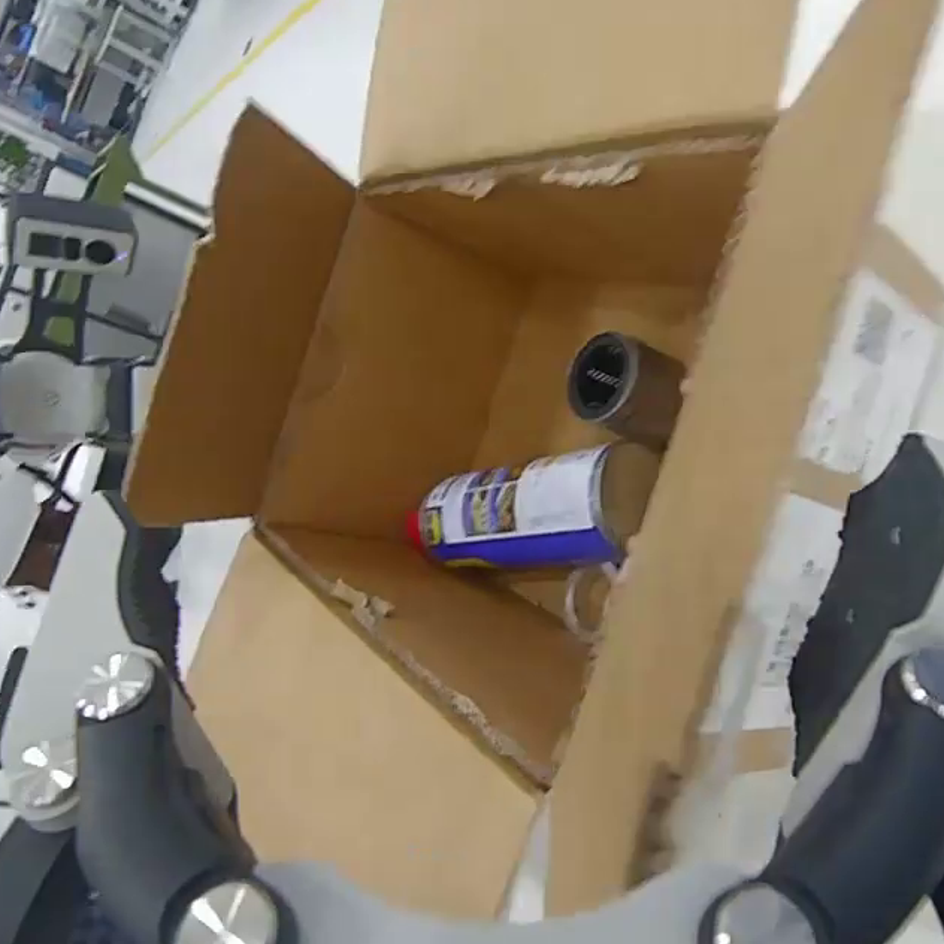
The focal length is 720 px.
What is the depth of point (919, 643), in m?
0.08
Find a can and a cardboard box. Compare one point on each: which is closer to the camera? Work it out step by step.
Can: pixel (554, 513), depth ≈ 38.9 cm
Cardboard box: pixel (581, 151), depth ≈ 28.6 cm
Comparison: 28.6 < 38.9
Answer: cardboard box
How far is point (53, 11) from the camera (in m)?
4.74
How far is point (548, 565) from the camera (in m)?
0.43
